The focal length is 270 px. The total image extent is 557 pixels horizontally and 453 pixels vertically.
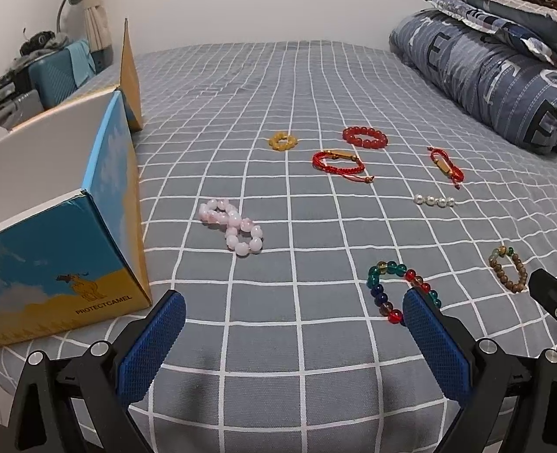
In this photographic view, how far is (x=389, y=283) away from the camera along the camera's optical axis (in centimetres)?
20.3

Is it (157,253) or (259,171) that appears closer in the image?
(157,253)

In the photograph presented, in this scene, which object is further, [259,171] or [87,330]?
[259,171]

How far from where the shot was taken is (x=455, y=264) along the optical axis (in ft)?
0.699

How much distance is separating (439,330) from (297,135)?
0.378 m

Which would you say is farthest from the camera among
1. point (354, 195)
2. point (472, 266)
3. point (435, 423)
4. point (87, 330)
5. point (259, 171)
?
point (259, 171)

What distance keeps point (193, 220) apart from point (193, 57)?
3.250ft

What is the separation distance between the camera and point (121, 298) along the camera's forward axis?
172mm

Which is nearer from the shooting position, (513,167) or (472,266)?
(472,266)

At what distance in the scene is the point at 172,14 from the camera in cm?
89.2

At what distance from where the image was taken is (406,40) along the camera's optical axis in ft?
2.654

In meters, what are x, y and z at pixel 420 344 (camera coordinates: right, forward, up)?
(0.055, 0.088, -0.047)

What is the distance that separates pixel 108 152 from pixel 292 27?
3.808 feet

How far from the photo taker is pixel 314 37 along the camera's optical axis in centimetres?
98.9

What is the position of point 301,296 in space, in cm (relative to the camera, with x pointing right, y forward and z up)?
(1.7, 19.3, -5.2)

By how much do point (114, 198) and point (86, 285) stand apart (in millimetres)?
66

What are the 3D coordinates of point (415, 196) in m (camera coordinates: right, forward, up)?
(0.158, 0.281, 0.034)

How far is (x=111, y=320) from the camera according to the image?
177 mm

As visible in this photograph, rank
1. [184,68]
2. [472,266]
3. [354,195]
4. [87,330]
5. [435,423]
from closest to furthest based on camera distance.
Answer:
[435,423] → [87,330] → [472,266] → [354,195] → [184,68]

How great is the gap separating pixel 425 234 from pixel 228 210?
0.200 m

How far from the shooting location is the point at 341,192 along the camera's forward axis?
0.287 metres

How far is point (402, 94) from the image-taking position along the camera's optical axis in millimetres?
657

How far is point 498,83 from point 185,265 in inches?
29.60
